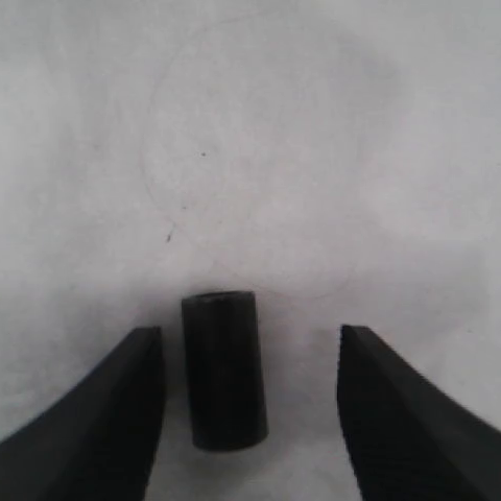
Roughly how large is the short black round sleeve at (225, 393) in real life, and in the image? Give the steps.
Actual span ~ 3.4 cm
Edge pixels: (216, 292), (231, 451)
Span in pixels = sqrt((231 - 216)**2 + (451 - 292)**2) = 160 px
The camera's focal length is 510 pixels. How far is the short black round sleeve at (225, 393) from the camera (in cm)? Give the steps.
Distance from the camera = focal length * actual span / span in pixels = 510 * 3.4 / 160 = 10.8 cm
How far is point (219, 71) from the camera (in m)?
0.14
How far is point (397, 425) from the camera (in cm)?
8.2
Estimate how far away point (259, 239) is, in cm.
13.7
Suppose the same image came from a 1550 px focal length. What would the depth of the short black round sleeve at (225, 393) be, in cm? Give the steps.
Distance from the camera = focal length * actual span / span in pixels = 1550 * 3.4 / 160 = 32.9 cm
